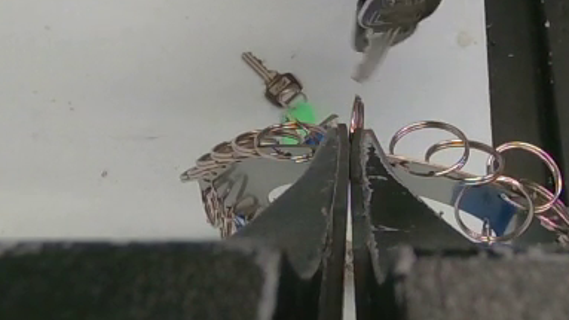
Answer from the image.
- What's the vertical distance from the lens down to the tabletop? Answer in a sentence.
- The lens's height over the tabletop is 13.6 inches.
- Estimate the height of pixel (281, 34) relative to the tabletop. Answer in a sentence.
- Relative to the tabletop, the height of pixel (281, 34) is 0.0 inches.
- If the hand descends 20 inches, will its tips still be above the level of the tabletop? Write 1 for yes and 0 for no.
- 0
